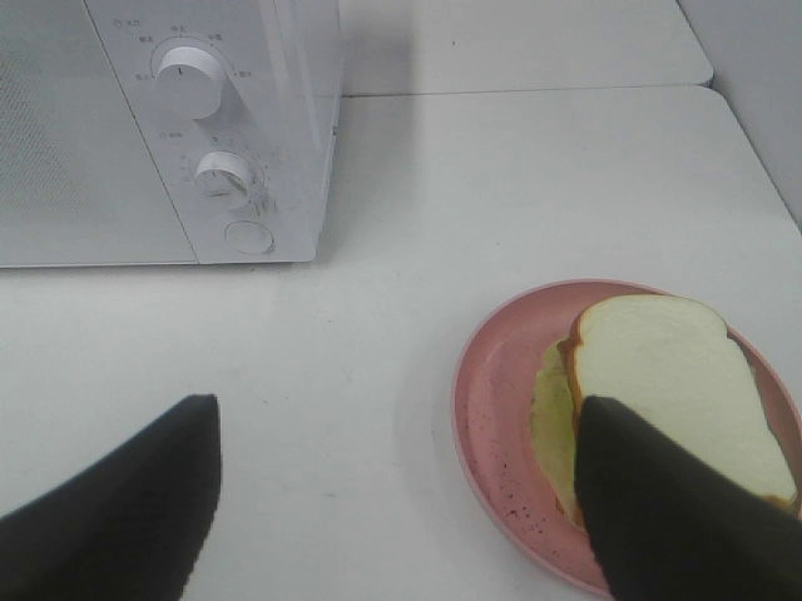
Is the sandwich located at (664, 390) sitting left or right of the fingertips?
right
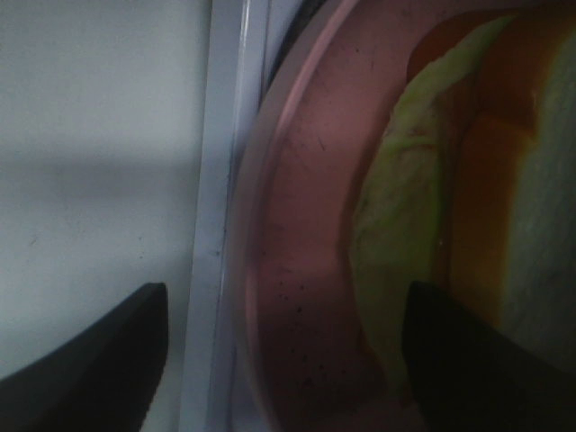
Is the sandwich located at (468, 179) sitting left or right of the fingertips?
right
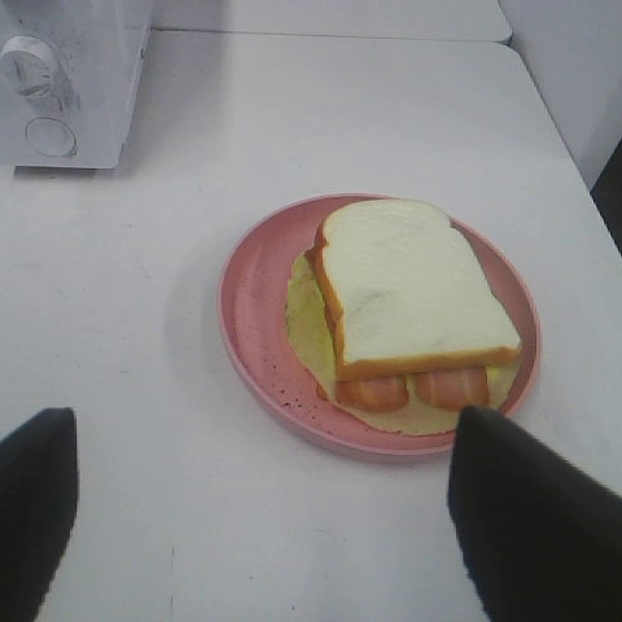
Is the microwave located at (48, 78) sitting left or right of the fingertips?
left
